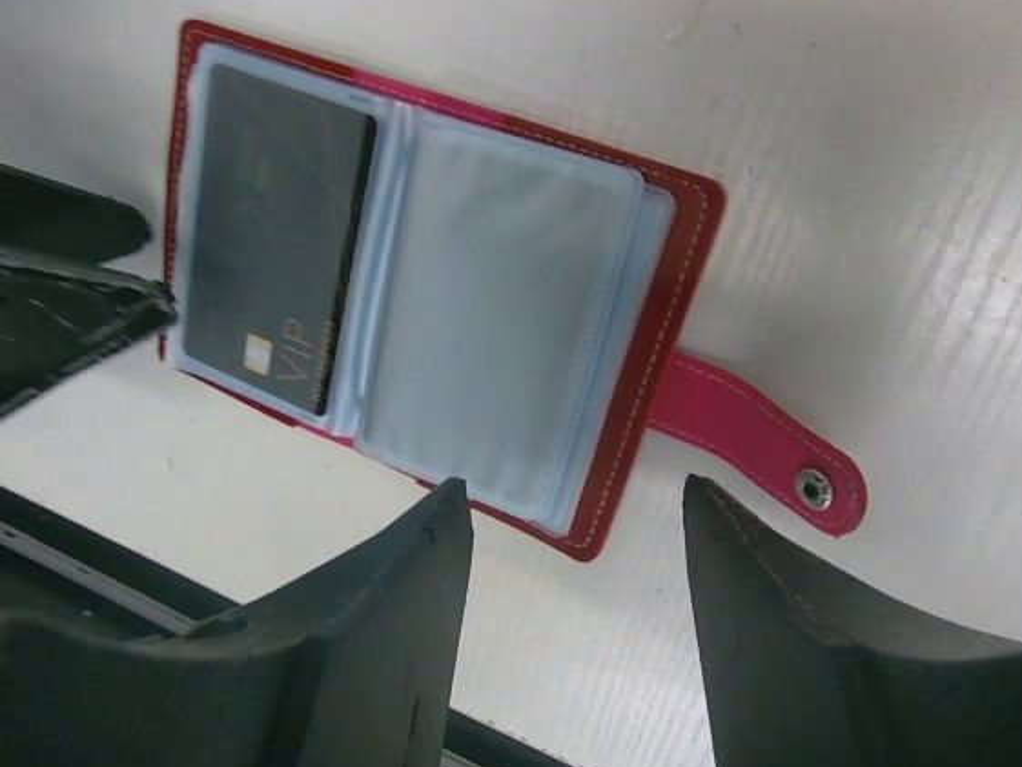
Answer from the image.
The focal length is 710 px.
Sanity check: how long is the black credit card located at column 285, row 152 really? Answer: 8.4 cm
